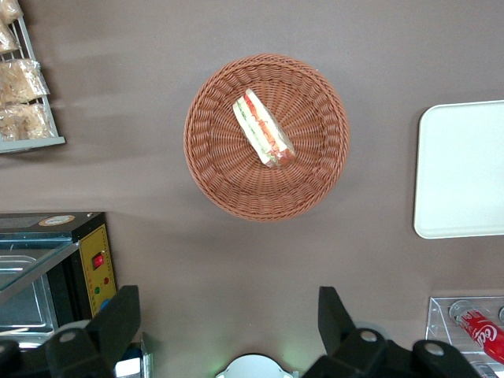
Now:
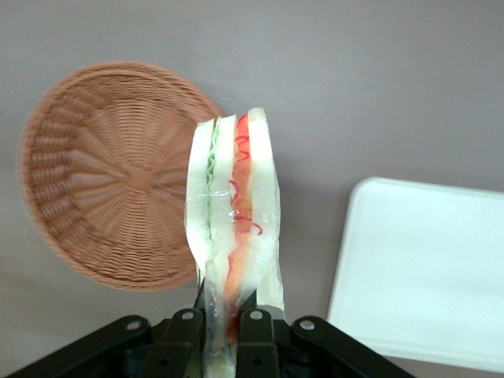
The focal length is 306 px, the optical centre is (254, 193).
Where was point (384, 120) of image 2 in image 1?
[436, 61]
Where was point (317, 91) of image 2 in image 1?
[383, 50]
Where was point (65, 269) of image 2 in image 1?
[211, 222]
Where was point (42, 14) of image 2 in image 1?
[175, 36]
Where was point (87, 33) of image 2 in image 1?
[208, 42]
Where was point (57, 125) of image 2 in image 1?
[203, 112]
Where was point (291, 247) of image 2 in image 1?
[379, 171]
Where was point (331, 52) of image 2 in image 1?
[390, 19]
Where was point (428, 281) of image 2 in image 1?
[487, 176]
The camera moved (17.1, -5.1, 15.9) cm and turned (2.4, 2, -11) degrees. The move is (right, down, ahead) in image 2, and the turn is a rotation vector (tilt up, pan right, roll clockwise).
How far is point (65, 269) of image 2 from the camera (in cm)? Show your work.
Same point in image 1: (211, 222)
Lens distortion: small
Corrected for the turn = (211, 222) rotated by (-2.4, -2, 11) degrees = (194, 225)
Parallax in x = 194 - 65 = 129 px
Pixels from centre = 194 - 254 = -60 px
Depth = (focal length · move right - pixels from centre · move ahead) / parallax = (306 · 17.1 - (-60) · 15.9) / 129 = (5232.6 - (-954)) / 129 = 6186.6 / 129 = 48.0 cm
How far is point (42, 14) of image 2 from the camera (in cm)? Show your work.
Same point in image 1: (175, 36)
Lens distortion: small
Corrected for the turn = (175, 36) rotated by (-2.4, -2, 11) degrees = (195, 38)
Parallax in x = 195 - 42 = 153 px
Pixels from centre = 195 - 254 = -59 px
Depth = (focal length · move right - pixels from centre · move ahead) / parallax = (306 · 17.1 - (-59) · 15.9) / 153 = (5232.6 - (-938.1)) / 153 = 6170.7 / 153 = 40.3 cm
